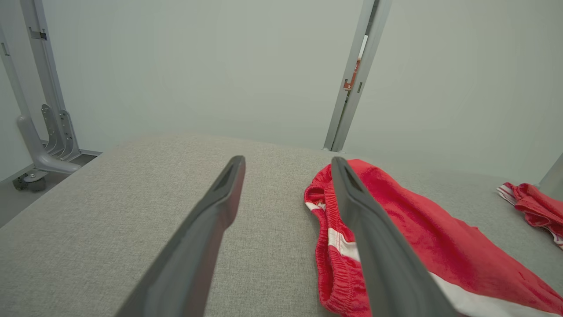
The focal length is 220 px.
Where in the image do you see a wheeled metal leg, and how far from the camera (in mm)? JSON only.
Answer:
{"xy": [39, 145], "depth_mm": 696}

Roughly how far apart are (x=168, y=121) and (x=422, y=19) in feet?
2.973

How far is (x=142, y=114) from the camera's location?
0.770m

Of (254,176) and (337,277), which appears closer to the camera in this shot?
(337,277)

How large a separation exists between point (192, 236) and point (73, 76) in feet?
3.220

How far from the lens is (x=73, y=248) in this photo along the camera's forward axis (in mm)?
211

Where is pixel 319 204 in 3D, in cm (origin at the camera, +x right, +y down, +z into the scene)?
(5.4, 7.2, 29.1)

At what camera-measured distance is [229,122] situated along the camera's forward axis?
784mm

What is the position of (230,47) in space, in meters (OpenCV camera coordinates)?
(-0.156, -0.329, 0.670)

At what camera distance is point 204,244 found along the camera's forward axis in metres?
0.064

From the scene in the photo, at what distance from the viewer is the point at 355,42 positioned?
2.184 ft

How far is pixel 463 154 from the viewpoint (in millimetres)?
840

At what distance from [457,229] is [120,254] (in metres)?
0.368

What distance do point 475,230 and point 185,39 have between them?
2.695 ft

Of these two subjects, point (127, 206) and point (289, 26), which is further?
point (289, 26)

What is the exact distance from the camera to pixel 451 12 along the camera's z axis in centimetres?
61.9

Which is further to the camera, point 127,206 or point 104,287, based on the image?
point 127,206

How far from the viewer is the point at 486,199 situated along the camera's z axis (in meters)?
0.421
